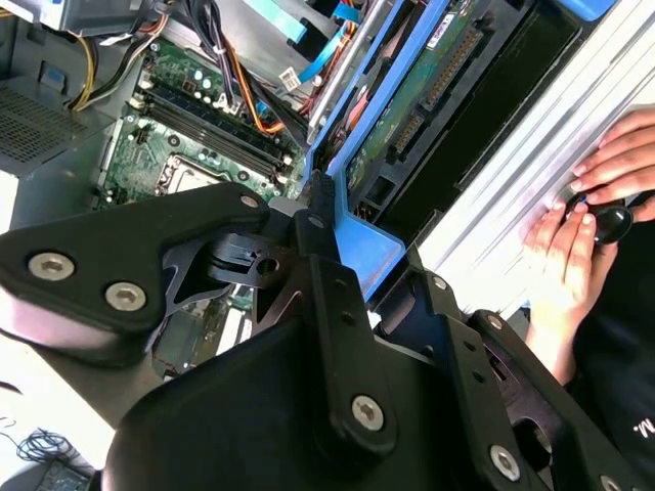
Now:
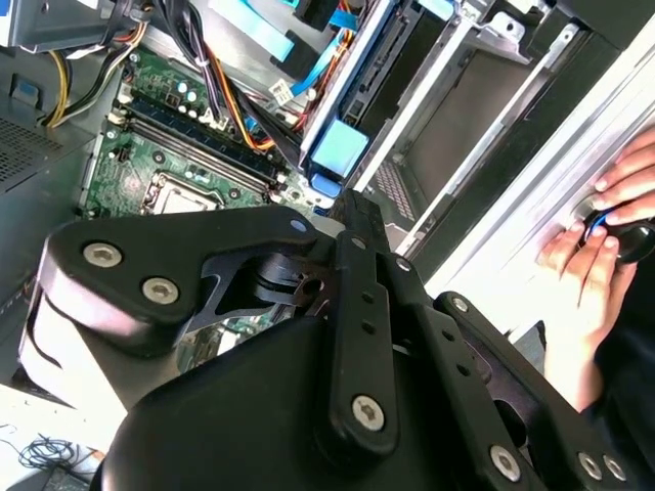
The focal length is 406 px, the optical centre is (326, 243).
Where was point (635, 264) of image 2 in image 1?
[615, 244]
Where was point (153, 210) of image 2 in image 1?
[167, 190]
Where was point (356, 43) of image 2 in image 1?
[358, 33]
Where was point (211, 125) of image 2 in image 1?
[224, 110]
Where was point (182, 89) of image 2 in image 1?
[198, 76]
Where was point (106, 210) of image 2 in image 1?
[123, 190]
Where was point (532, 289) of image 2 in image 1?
[520, 271]
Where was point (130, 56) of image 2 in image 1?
[151, 46]
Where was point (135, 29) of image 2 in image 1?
[157, 20]
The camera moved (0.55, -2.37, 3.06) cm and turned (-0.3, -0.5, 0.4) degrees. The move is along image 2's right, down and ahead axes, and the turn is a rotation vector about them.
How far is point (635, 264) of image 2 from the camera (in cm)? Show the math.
Match in image 1: (615, 244)
Lens distortion: small
With the camera's turn undone = (615, 244) rotated by (0.3, 0.5, -0.4) degrees = (620, 240)
Disparity in y = 240 - 264 = -24 px
Pixels from centre = 240 - 243 = -3 px
Depth = (focal length * move down - pixels from centre * move ahead) / disparity = (406 * (-2.37) - (-3) * 3.06) / (-24) = (-962.22 - (-9.18)) / (-24) = -953.04 / (-24) = 39.7 cm
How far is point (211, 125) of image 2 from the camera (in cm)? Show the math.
Match in image 1: (224, 110)
Lens distortion: small
With the camera's turn undone = (224, 110) rotated by (0.3, 0.5, -0.4) degrees = (227, 109)
Disparity in x = 227 - 211 = 16 px
Pixels from centre = 227 - 326 = -99 px
Depth = (focal length * move right - pixels from centre * move ahead) / disparity = (406 * 0.55 - (-99) * 3.06) / 16 = (223.3 - (-302.94)) / 16 = 526.24 / 16 = 32.9 cm
